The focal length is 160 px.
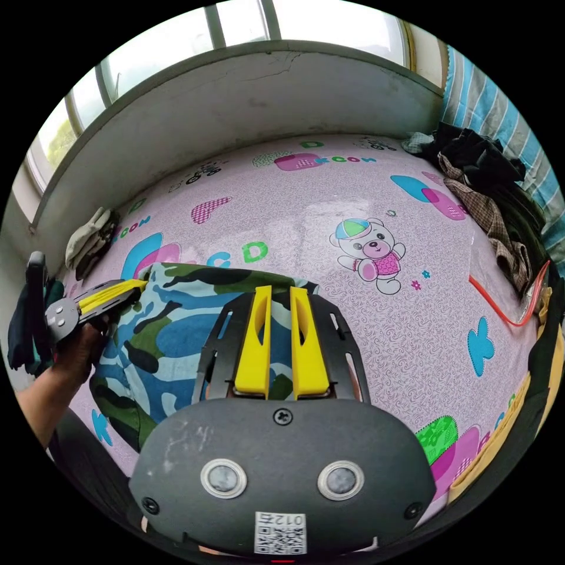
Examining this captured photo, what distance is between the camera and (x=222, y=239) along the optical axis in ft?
0.927

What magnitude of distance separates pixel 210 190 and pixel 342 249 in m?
0.386

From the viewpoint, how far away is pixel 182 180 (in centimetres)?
47.0

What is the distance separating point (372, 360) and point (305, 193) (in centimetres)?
32.8

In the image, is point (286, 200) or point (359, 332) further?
point (286, 200)

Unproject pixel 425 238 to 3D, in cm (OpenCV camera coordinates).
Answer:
(26.6, -9.1, 23.4)

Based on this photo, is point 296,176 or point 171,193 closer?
point 296,176

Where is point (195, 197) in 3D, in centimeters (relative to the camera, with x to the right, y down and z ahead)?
(-24.5, -24.9, 38.0)

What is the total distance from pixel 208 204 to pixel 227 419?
428mm

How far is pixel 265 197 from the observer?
0.327m

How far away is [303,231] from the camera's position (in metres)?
0.267

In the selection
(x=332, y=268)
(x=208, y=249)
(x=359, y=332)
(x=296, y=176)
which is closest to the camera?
(x=359, y=332)

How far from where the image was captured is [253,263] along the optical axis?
0.810 ft

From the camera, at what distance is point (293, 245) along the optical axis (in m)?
0.255

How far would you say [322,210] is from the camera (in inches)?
11.24

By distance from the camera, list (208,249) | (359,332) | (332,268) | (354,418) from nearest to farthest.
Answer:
(354,418) → (359,332) → (332,268) → (208,249)

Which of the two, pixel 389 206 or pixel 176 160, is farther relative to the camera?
pixel 176 160

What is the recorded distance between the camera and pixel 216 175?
0.432m

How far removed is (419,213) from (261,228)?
34.0 centimetres

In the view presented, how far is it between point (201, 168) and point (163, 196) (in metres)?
0.186

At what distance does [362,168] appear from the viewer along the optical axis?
14.42 inches

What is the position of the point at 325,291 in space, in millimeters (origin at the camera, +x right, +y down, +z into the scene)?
(54, 6, 212)

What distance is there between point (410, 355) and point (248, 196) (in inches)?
16.36
